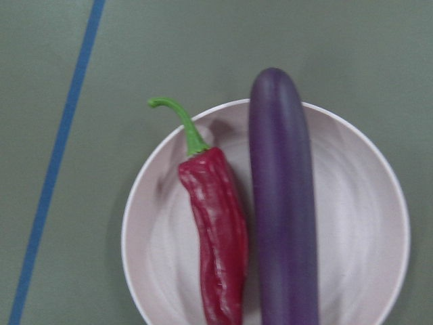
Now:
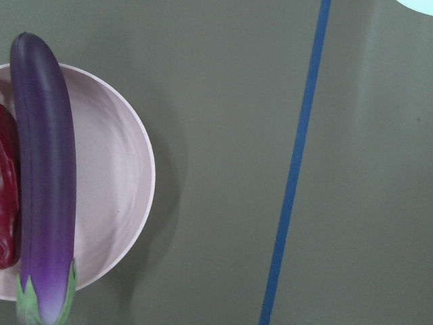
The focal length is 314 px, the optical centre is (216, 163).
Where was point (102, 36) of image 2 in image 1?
[318, 59]
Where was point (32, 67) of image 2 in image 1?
[280, 110]
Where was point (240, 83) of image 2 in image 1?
out of view
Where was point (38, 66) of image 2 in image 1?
[287, 108]
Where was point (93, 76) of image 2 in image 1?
[329, 114]
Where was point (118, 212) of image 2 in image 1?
[343, 275]
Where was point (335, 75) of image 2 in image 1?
out of view
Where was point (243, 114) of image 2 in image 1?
out of view
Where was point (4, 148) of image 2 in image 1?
[233, 203]
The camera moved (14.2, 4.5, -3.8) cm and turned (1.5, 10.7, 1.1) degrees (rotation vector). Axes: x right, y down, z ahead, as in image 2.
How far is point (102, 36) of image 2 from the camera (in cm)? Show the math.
In image 1: (318, 59)
Lens distortion: small
With the camera's turn undone = (318, 59) rotated by (-1.5, -10.7, -1.1) degrees = (254, 71)
Shift in x = 254 - 102 = 152 px
Pixels from centre = 254 - 216 = 38 px
Depth = (focal length * move right - pixels from centre * move ahead) / shift = (314 * 14.2 - 38 * (-3.8)) / 152 = (4458.8 - (-144.4)) / 152 = 4603.2 / 152 = 30.3 cm
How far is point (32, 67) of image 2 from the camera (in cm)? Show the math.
In image 1: (280, 110)
Lens distortion: small
With the camera's turn undone = (280, 110) rotated by (-1.5, -10.7, -1.1) degrees = (219, 119)
Shift in x = 219 - 32 = 187 px
Pixels from centre = 219 - 216 = 3 px
Depth = (focal length * move right - pixels from centre * move ahead) / shift = (314 * 14.2 - 3 * (-3.8)) / 187 = (4458.8 - (-11.4)) / 187 = 4470.2 / 187 = 23.9 cm
